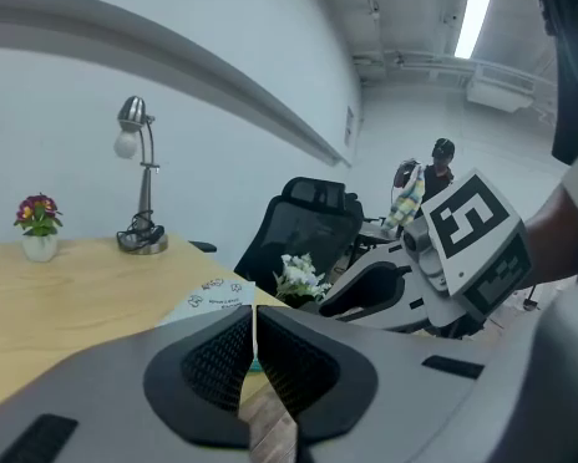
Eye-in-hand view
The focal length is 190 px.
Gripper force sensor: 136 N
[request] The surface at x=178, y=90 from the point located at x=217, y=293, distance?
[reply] 890 mm.
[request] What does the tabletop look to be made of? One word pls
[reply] Wood
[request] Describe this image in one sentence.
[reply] A gripper's dark ridged fingers point toward a light wooden table with a silver lamp and a small potted plant, with a black mesh chair, another gripper carrying square black-and-white markers and a person in the background.
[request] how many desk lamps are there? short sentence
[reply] There is one desk lamp.
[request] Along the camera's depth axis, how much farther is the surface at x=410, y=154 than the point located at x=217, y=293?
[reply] 2626 mm.
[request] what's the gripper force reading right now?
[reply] 136 N
